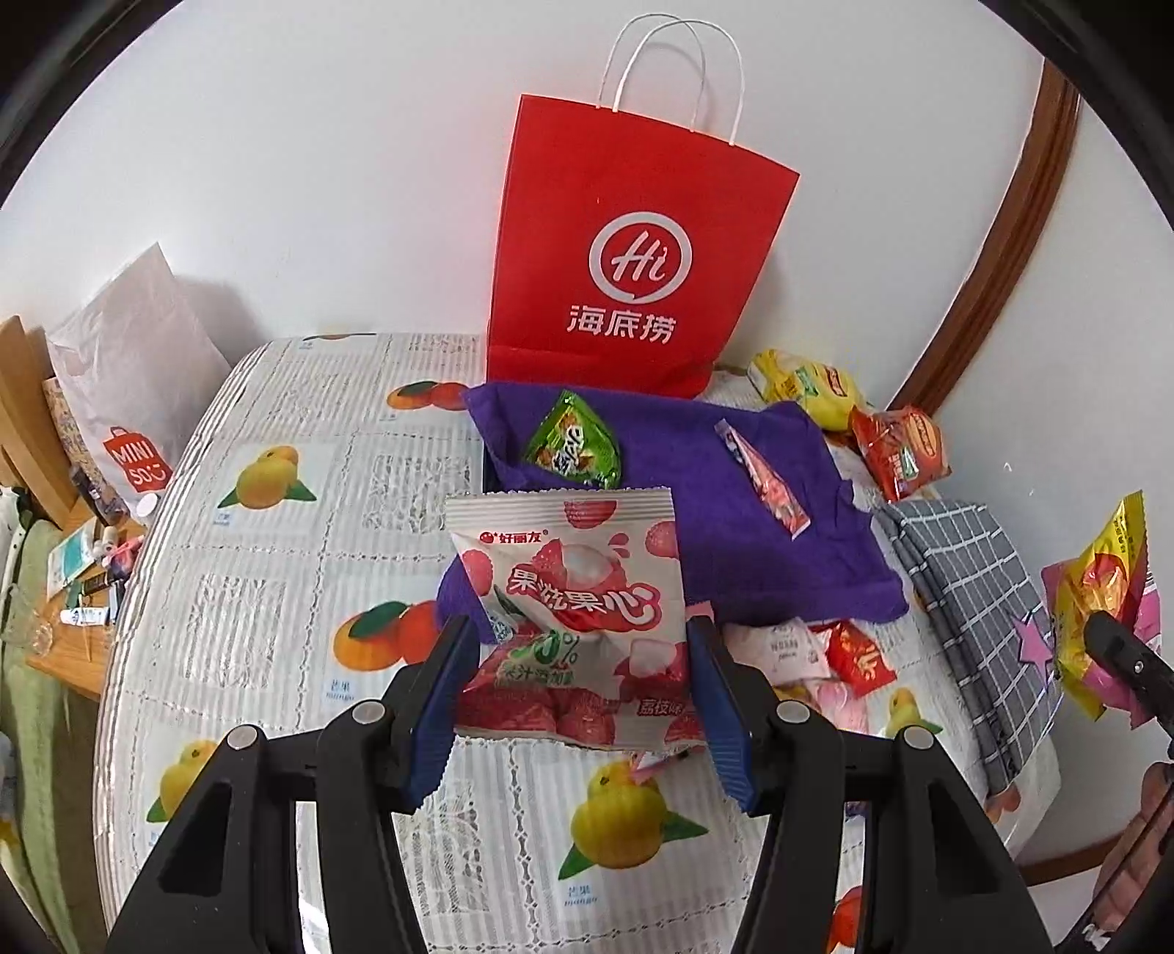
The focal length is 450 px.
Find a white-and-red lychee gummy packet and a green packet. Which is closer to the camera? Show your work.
White-and-red lychee gummy packet: at (572, 574), depth ≈ 11.2 cm
Green packet: at (572, 445), depth ≈ 32.6 cm
Compare the depths: 11.2 < 32.6
Closer to the camera: white-and-red lychee gummy packet
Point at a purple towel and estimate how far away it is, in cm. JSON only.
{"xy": [739, 561], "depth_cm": 33.6}
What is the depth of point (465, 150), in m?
0.309
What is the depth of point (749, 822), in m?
0.209
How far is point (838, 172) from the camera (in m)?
0.339
